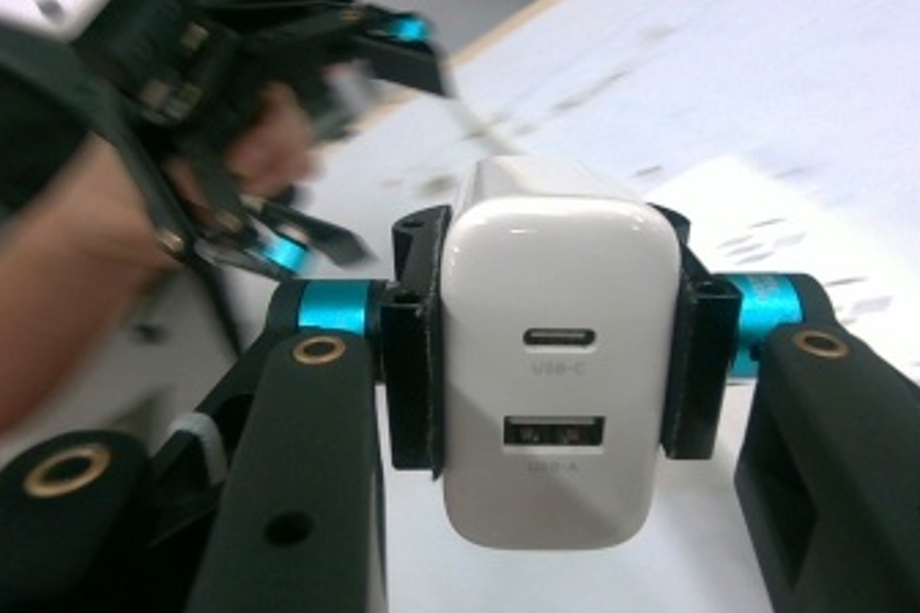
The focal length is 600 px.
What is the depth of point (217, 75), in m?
0.24
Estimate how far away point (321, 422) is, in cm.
6.4
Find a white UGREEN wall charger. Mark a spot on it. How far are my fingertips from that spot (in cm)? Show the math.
Where the fingertips would meet: at (533, 318), depth ≈ 11.2 cm
White UGREEN wall charger: at (562, 250), depth ≈ 8.4 cm
Ahead = object depth - fingertip depth = 8.4 - 11.2 = -2.8 cm
Right of the fingertips ≈ 0.2 cm
Down from the fingertips ≈ -1.1 cm
Total distance = sqrt(ahead^2 + right^2 + down^2) = sqrt((-2.8)^2 + 0.2^2 + (-1.1)^2) = 3.0 cm
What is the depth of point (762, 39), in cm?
39.5
